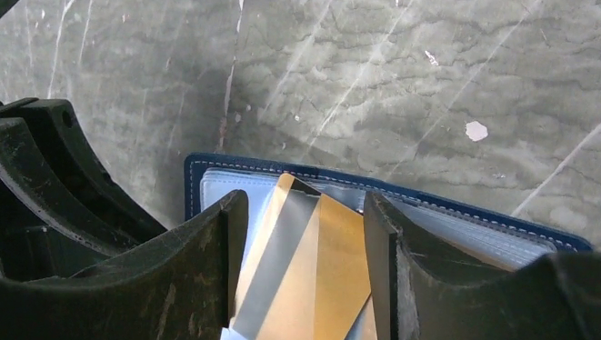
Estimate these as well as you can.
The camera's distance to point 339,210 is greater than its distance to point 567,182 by 4.0 centimetres.
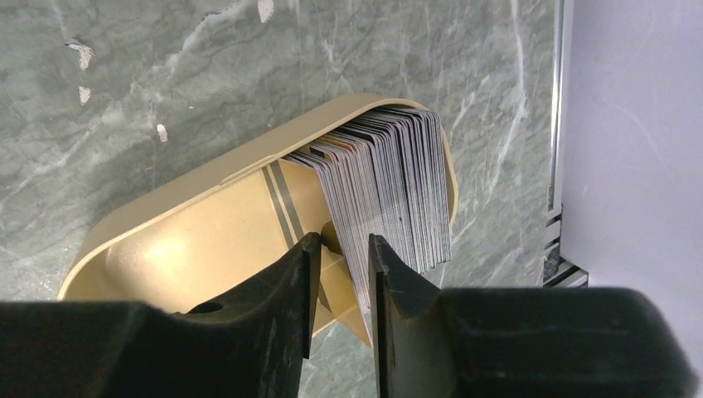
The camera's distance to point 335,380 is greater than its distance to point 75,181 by 12.3 centimetres.
